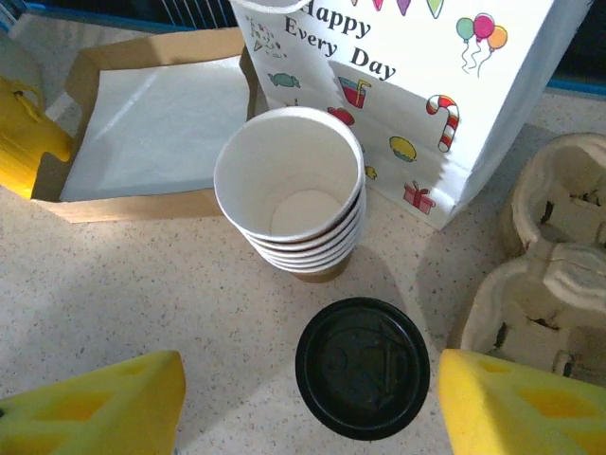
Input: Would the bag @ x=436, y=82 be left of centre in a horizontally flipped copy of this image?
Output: yes
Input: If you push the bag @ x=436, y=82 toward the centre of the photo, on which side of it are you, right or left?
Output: right
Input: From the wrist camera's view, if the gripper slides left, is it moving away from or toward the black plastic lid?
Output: away from
